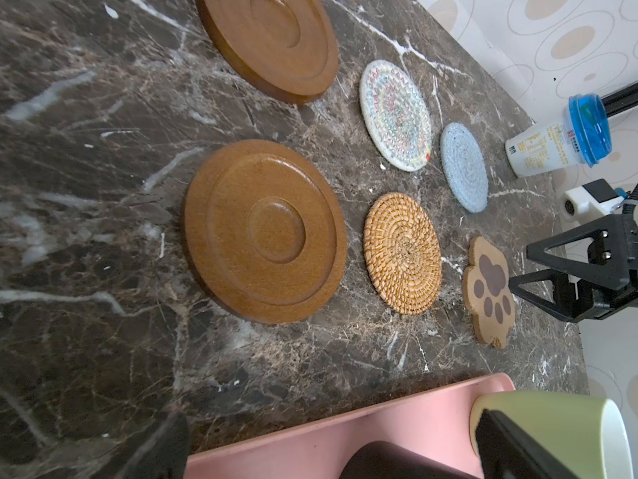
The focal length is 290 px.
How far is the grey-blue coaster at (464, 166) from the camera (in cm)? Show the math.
Physical span ≈ 10.7 cm
Opposite edges: (451, 123), (477, 211)
Apparent span = sqrt((477 - 451)^2 + (211 - 123)^2) = 92 px
Depth = focal length * physical span / apparent span = 290 * 10.7 / 92 = 33.7 cm
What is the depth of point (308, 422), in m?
0.180
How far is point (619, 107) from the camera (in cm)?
59.3
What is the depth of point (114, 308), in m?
0.137
